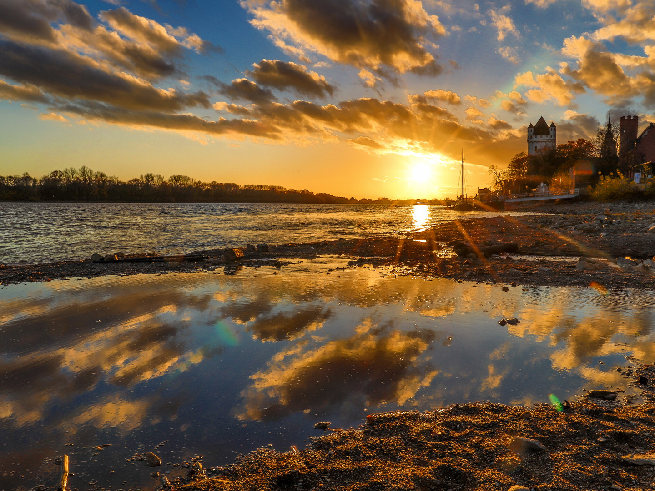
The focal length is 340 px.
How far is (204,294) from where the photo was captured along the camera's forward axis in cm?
867

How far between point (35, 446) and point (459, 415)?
4.00 metres

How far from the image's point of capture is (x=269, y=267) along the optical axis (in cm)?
1293

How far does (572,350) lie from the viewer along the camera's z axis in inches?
195

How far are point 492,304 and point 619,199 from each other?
54936 mm

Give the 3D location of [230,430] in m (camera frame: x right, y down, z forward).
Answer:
(-0.94, 1.79, 3.34)

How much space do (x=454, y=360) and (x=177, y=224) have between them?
3968 centimetres

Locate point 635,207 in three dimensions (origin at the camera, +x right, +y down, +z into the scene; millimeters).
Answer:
(36926, -4530, 40059)

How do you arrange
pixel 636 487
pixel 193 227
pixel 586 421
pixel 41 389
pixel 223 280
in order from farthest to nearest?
pixel 193 227, pixel 223 280, pixel 41 389, pixel 586 421, pixel 636 487

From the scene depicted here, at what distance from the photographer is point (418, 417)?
3.44 metres

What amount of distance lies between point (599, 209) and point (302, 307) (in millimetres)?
53130

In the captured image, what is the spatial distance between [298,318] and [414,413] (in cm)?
352

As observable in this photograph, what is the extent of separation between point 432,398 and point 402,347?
1416mm

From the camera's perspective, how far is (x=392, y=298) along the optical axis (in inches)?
323

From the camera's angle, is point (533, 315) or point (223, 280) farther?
point (223, 280)

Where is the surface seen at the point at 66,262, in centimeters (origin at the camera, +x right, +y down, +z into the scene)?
(-1018, 68, 1369)

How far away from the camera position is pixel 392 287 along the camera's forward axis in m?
9.36

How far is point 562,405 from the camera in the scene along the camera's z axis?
3.56 m

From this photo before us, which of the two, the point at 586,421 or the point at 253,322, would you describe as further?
the point at 253,322

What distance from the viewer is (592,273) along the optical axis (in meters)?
10.1

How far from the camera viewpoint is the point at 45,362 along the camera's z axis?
16.2 feet

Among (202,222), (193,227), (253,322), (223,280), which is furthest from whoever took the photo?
(202,222)

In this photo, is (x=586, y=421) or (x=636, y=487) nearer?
(x=636, y=487)
